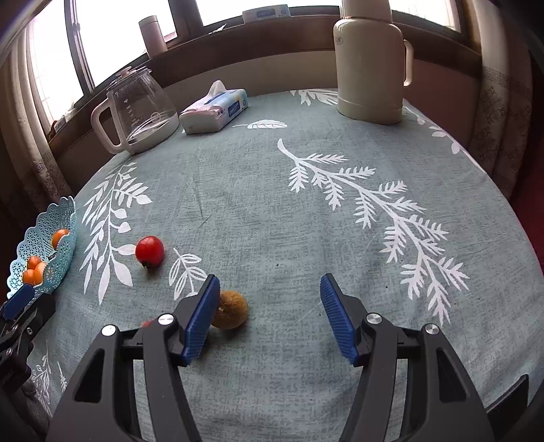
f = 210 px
Taking depth into account, the surface at 248,162 and the surface at 301,63 are 42.9 cm apart.
The depth at the surface at 142,215 is 23.4 cm.
Measured from the camera, the surface at 170,241 is 19.4 cm away.
The distance between the camera and the surface at 343,312 comes out to 8.2 cm.
The surface at 301,63 sits 44.8 cm from the camera.
Seen from the camera, the surface at 248,162 lies at a depth of 25.4 cm.
The surface at 323,362 lies at roughly 10.3 cm from the camera.
The distance between the camera and the surface at 408,307 comes out to 11.1 cm.
